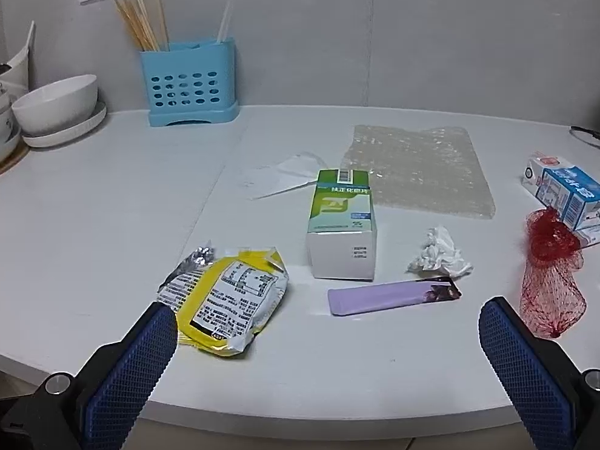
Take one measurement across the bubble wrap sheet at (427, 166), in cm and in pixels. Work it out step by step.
True size ≈ 17.6 cm
Edge pixels: (344, 156), (483, 174)
Size in the image = √((483 - 344)² + (174 - 156)²) = 140 px
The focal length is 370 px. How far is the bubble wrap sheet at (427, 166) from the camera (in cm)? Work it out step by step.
Depth = focal length × true size / size in the image = 370 × 17.6 / 140 = 46.5 cm
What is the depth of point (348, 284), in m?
0.295
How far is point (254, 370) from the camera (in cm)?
22.4
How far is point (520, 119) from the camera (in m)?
0.655
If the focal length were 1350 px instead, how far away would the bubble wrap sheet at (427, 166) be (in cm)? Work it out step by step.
Depth = focal length × true size / size in the image = 1350 × 17.6 / 140 = 169.7 cm
